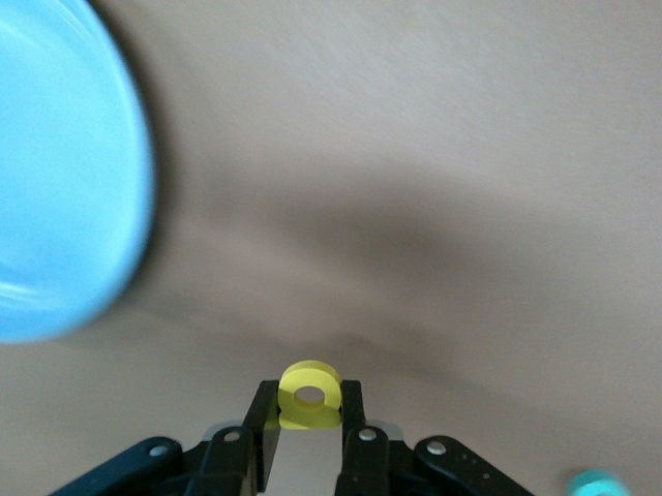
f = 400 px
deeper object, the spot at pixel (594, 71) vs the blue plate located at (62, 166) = blue plate located at (62, 166)
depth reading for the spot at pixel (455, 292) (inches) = 7.8
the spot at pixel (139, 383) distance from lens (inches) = 9.4
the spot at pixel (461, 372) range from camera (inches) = 8.3
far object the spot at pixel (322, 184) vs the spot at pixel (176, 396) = spot at pixel (176, 396)
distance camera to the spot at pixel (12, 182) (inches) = 8.2
